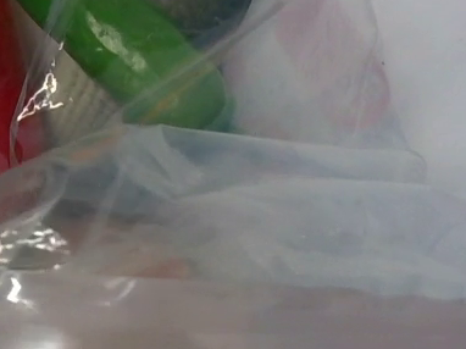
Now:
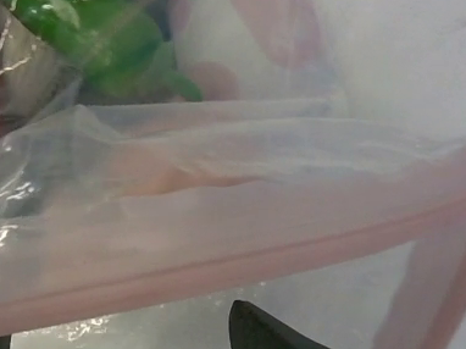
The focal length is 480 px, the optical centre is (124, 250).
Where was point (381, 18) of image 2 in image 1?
[455, 93]
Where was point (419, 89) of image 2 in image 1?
out of view
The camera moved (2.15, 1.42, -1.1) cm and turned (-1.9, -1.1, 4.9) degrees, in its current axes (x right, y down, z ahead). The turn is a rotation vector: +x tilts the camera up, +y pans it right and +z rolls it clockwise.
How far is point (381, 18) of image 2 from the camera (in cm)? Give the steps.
Same point in image 1: (455, 93)
Lens distortion: too large to triangulate
Estimated depth: about 17.9 cm
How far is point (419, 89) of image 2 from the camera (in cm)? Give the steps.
Same point in image 1: out of view, so can't triangulate
Estimated depth: about 17.5 cm
